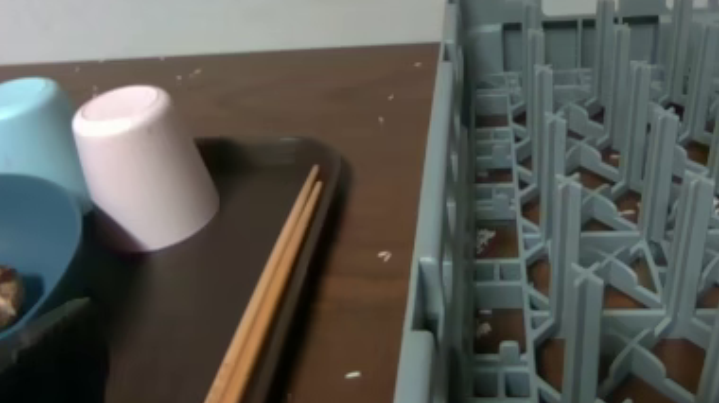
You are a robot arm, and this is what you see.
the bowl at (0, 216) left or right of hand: left
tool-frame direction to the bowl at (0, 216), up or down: down
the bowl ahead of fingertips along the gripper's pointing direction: 0.238 metres
